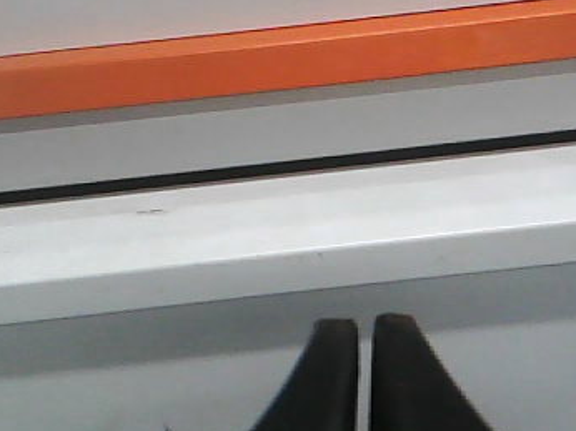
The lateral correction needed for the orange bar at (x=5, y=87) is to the left.
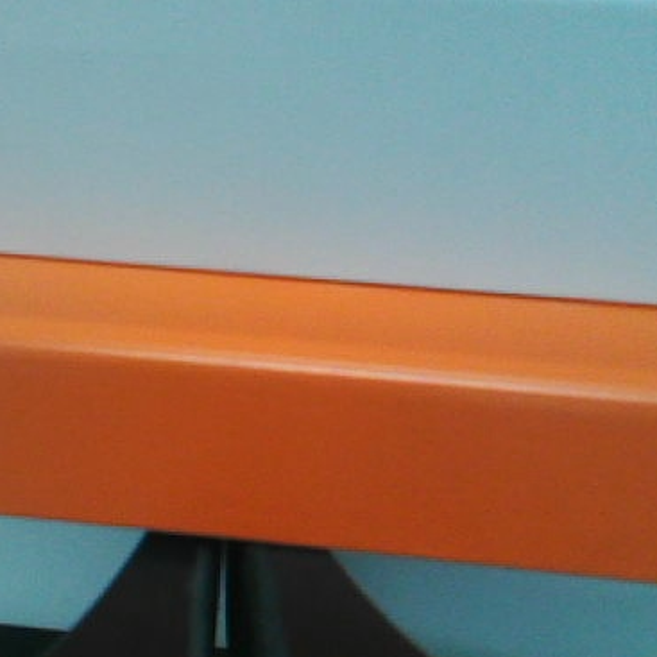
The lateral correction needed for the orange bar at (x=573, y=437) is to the right.
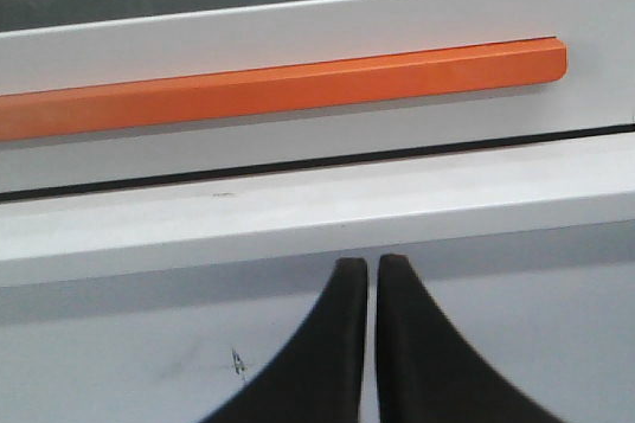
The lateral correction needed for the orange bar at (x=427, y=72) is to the right.
